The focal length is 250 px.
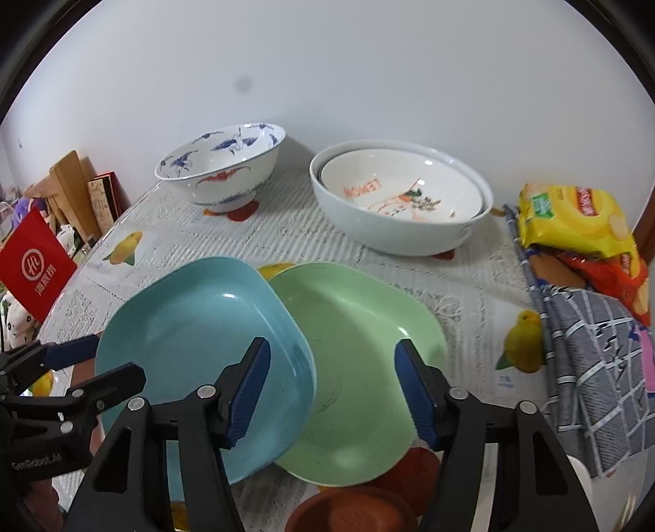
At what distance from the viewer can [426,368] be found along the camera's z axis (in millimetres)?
86

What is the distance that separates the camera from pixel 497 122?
0.236 m

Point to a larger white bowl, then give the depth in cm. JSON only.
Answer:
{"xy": [401, 204], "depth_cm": 28.5}

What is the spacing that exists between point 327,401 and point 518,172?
385 millimetres

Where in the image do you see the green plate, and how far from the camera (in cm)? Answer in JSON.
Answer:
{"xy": [360, 368], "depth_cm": 17.3}

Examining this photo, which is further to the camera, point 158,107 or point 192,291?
point 158,107

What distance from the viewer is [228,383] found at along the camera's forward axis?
79 millimetres

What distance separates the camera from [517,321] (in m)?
0.187

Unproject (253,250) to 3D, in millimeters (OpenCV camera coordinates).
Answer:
(-82, -30, 253)

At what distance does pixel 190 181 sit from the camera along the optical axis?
0.221 m

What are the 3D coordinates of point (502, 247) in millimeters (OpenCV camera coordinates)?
(210, -39, 259)

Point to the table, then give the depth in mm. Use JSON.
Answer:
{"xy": [287, 229], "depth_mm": 274}

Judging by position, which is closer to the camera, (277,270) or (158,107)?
(277,270)

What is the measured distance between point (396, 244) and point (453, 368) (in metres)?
0.112

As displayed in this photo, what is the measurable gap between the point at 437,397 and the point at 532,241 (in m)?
0.272

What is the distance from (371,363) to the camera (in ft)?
0.576

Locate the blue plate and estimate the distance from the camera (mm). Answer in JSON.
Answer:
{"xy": [197, 340], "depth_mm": 158}

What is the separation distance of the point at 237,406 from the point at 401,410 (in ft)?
0.400

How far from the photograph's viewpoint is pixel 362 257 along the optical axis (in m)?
0.246

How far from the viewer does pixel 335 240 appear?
10.31 inches

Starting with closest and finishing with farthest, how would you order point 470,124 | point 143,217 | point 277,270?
point 277,270 → point 470,124 → point 143,217
